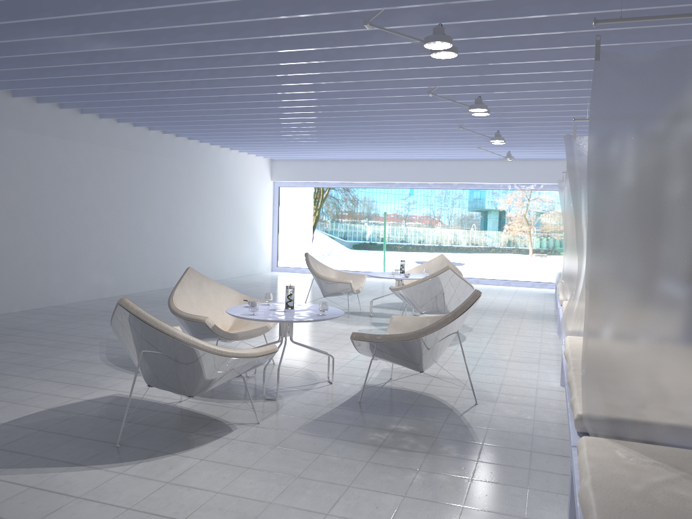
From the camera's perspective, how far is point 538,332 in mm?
6685

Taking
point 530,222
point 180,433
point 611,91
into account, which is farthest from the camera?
point 530,222

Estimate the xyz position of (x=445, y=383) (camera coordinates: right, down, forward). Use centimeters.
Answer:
(74, 92, 443)

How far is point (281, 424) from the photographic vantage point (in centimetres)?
343

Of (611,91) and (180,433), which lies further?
(180,433)

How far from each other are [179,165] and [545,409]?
7.67 meters

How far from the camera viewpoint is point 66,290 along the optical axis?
7710 mm

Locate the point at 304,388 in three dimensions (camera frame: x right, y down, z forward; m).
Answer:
(-0.29, 0.90, 4.17)

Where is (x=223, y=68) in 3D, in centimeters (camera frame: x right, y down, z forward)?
(-113, -176, 552)

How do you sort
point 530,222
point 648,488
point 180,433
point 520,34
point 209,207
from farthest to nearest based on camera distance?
1. point 530,222
2. point 209,207
3. point 520,34
4. point 180,433
5. point 648,488

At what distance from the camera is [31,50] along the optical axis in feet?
16.1

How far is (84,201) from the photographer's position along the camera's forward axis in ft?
26.0

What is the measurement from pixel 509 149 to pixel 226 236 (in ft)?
17.8

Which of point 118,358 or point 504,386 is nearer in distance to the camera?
point 504,386

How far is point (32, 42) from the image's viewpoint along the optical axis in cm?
489

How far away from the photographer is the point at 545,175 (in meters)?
11.3

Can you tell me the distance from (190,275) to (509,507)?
3.21 meters

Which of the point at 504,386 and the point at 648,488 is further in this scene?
the point at 504,386

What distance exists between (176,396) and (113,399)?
383mm

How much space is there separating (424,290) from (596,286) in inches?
153

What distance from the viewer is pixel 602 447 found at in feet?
6.99

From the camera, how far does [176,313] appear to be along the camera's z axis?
14.3 ft

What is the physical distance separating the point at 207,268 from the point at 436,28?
8.07 metres
